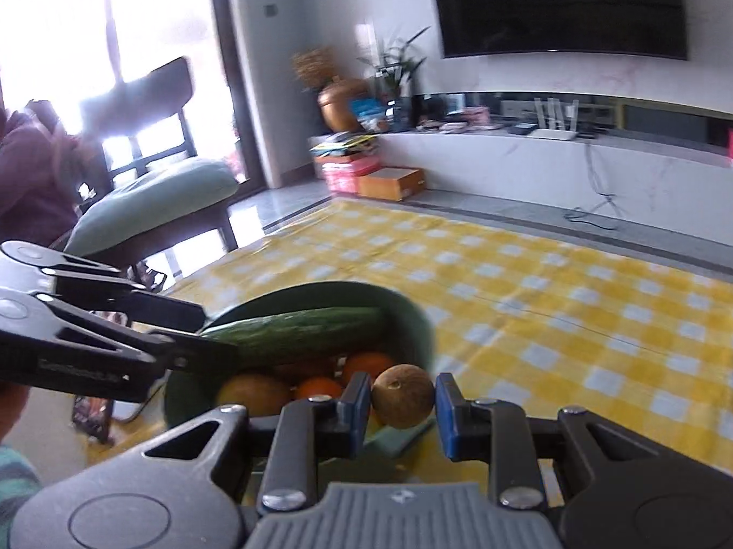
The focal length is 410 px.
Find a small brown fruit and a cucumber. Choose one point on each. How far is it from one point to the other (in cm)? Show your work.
Small brown fruit: at (402, 394), depth ≈ 13.6 cm
Cucumber: at (285, 338), depth ≈ 28.4 cm
Gap in the image plane ≈ 8.5 cm
Depth gap = 28.4 - 13.6 = 14.8 cm
Straight-line distance = √(gap in the image plane² + depth gap²) = √(8.5² + 14.8²) = 17.1 cm
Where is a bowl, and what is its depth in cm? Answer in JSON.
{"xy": [408, 340], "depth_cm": 30.4}
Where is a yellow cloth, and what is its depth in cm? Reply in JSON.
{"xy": [729, 374], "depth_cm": 26.9}
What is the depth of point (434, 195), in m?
2.00
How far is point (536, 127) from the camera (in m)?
1.71
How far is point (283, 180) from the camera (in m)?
2.76
